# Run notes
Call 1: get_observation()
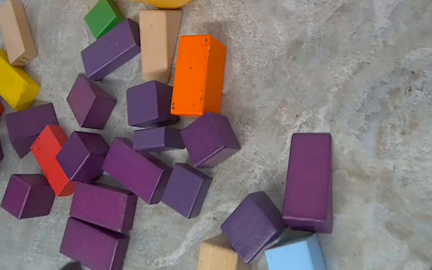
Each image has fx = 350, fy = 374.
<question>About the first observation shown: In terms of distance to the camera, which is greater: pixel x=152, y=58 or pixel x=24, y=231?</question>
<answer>pixel x=24, y=231</answer>
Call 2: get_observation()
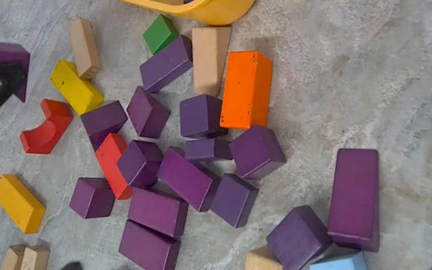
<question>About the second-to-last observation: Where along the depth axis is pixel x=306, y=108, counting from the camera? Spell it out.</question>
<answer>twenty-seven centimetres</answer>
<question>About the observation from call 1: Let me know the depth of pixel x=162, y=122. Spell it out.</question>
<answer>thirty-two centimetres</answer>
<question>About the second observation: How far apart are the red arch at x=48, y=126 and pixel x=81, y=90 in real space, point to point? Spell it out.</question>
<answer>seven centimetres</answer>
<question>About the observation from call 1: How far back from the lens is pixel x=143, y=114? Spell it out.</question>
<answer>thirty-one centimetres</answer>
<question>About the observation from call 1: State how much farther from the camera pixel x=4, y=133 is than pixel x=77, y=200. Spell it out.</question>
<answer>nine centimetres</answer>
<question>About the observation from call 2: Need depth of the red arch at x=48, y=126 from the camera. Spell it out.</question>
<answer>forty-eight centimetres</answer>
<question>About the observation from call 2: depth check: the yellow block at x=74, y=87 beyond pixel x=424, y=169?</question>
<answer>yes</answer>
